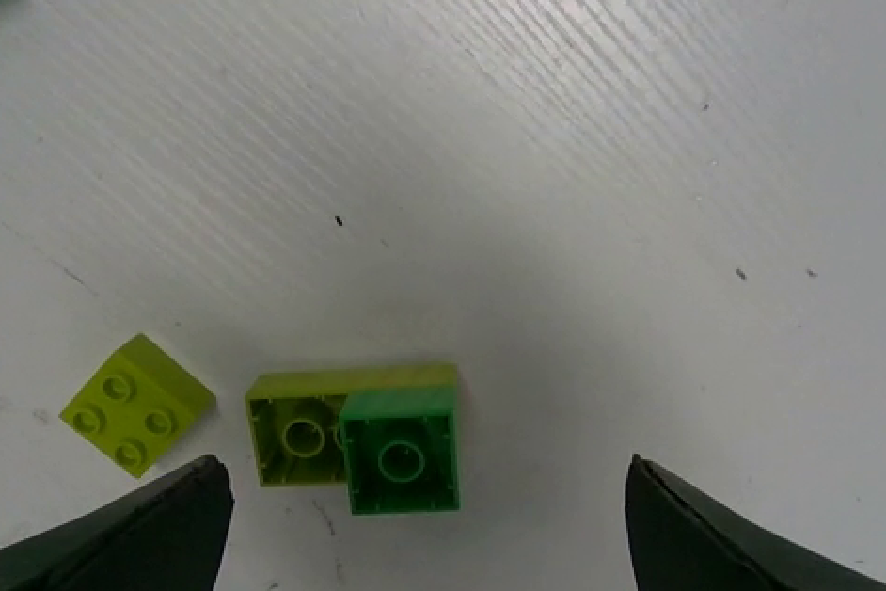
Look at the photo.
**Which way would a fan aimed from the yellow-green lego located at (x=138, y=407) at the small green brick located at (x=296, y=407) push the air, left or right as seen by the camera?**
right

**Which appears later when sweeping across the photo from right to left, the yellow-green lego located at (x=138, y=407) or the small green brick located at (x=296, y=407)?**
the yellow-green lego

